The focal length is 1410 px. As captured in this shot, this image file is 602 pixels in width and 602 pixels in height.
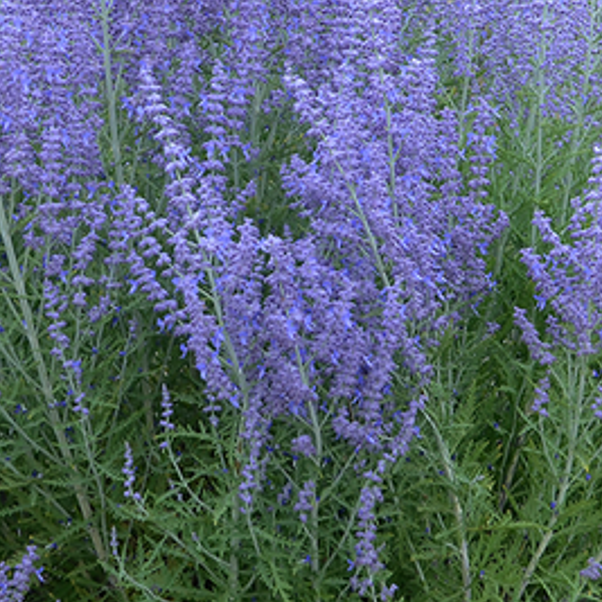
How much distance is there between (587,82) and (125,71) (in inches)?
50.4

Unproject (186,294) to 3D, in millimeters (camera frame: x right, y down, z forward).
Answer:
(-219, -13, 2685)

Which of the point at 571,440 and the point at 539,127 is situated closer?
the point at 571,440

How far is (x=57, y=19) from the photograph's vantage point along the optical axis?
10.9 ft

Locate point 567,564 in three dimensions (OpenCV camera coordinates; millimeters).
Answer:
(578, 572, 3140)

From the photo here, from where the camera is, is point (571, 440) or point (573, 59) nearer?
point (571, 440)

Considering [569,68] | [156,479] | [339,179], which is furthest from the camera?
[569,68]

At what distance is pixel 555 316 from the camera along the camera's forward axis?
3.24 m

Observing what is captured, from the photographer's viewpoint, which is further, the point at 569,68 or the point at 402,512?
the point at 569,68

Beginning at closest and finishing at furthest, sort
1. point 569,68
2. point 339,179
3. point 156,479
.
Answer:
1. point 339,179
2. point 156,479
3. point 569,68

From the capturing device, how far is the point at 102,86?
10.5 ft

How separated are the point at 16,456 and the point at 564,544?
4.07ft

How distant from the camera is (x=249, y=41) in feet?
10.4

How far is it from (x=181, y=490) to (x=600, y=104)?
169cm

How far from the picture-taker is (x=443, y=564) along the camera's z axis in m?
3.22

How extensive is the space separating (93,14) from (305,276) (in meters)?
0.91

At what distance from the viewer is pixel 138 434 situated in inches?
128

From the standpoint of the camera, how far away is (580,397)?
2909 millimetres

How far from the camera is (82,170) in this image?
3.07m

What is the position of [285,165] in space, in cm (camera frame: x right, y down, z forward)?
(-4, -31, 319)

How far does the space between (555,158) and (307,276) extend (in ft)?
3.71

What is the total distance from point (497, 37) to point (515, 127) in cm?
28

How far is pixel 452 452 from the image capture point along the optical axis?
2.98 m
